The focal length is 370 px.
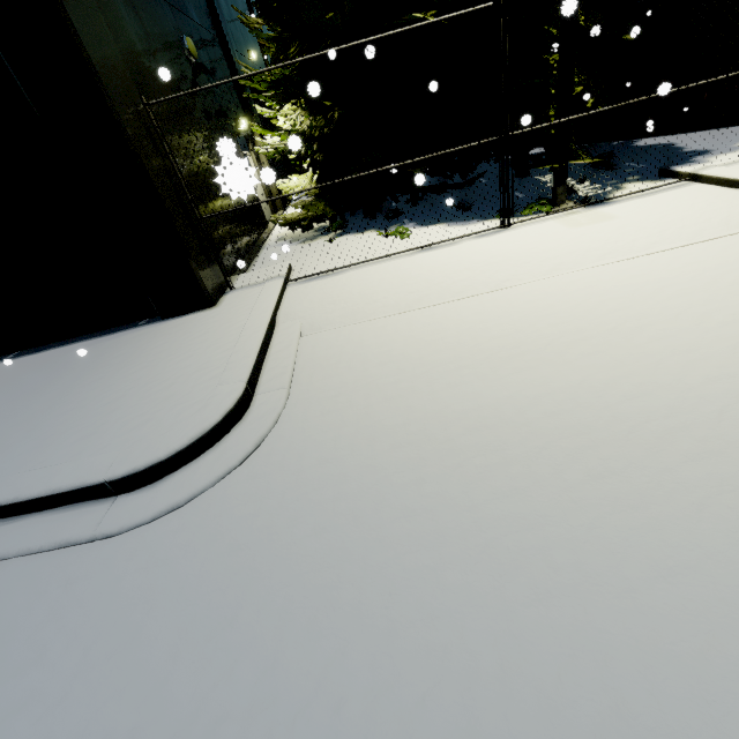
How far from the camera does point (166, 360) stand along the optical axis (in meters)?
4.93

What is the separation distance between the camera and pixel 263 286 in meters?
6.48

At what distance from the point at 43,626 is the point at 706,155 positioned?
1203 centimetres

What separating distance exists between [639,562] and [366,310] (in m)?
4.15

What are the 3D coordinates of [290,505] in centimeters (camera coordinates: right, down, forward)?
(-61, 105, 286)

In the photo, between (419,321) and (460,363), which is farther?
(419,321)

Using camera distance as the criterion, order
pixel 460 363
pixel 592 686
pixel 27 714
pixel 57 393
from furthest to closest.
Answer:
1. pixel 57 393
2. pixel 460 363
3. pixel 27 714
4. pixel 592 686

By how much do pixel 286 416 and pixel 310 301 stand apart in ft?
8.45

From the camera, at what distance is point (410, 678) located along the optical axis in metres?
1.83

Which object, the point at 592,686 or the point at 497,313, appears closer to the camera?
the point at 592,686

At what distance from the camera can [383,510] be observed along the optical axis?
2633 mm

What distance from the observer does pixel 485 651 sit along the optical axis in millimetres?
1854

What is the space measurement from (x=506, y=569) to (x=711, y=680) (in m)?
0.90

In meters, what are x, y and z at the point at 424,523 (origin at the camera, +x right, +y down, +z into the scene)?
(0.37, 1.04, 2.49)

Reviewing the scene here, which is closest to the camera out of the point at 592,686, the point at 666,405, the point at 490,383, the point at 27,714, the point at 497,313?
the point at 592,686

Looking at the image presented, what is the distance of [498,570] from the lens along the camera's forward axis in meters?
2.15

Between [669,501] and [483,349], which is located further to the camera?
[483,349]

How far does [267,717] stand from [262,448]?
1.97 meters

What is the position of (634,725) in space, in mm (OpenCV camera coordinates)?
(1107, 1488, 1543)

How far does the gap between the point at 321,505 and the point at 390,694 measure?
1.23m

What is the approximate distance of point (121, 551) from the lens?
2863 millimetres

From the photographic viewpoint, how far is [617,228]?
555cm

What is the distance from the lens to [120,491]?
3.29 m
